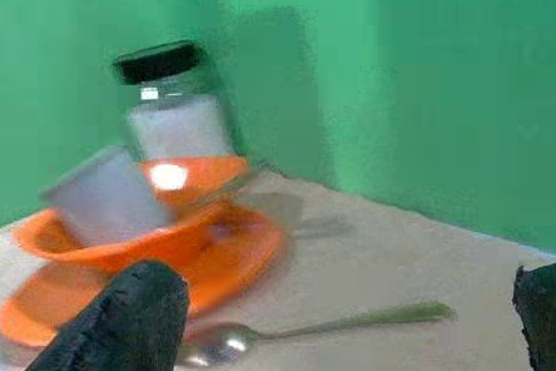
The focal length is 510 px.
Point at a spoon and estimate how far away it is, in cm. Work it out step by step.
Position in the image: (216, 345)
Edges: (185, 351), (432, 302)
Apparent size = √((432 − 185)² + (351 − 302)²) = 252 px
True size ≈ 17.4 cm
Depth = focal length × true size / apparent size = 510 × 17.4 / 252 = 35.2 cm
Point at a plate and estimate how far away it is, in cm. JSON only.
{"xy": [247, 240], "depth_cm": 44.6}
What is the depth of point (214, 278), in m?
0.404
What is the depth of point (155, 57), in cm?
53.3
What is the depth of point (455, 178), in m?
0.376
